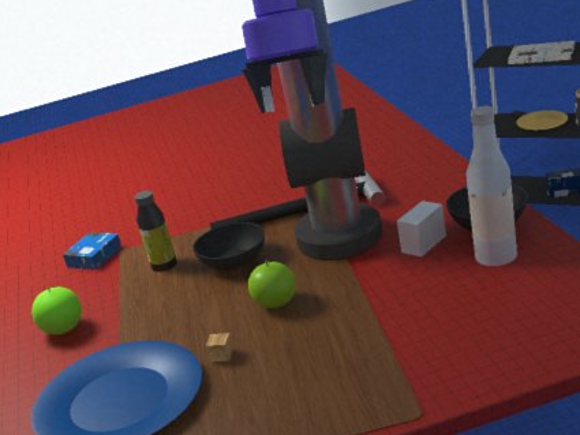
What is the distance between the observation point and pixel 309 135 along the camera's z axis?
1.340 meters

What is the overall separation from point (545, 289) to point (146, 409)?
56.4 cm

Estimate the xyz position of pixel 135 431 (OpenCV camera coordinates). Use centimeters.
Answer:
(-19.4, 26.9, 109.8)

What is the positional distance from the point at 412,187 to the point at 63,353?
2.212ft

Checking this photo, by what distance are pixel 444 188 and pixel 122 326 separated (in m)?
0.607

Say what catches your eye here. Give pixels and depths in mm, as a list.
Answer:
- plate (116,396): 1187 mm
- bowl (229,244): 1506 mm
- block (422,228): 1361 mm
- box (92,251): 1552 mm

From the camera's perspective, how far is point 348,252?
1.401 metres

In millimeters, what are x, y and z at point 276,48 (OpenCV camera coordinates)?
(-14, -171, 907)

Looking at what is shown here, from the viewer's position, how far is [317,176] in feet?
4.483

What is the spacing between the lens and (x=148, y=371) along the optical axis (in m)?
1.225

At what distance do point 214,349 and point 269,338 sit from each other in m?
0.083

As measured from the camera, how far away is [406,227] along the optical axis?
4.478 feet

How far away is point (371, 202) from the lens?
154.6 centimetres

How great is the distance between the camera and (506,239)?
1292mm

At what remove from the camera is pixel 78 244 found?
1.589 meters
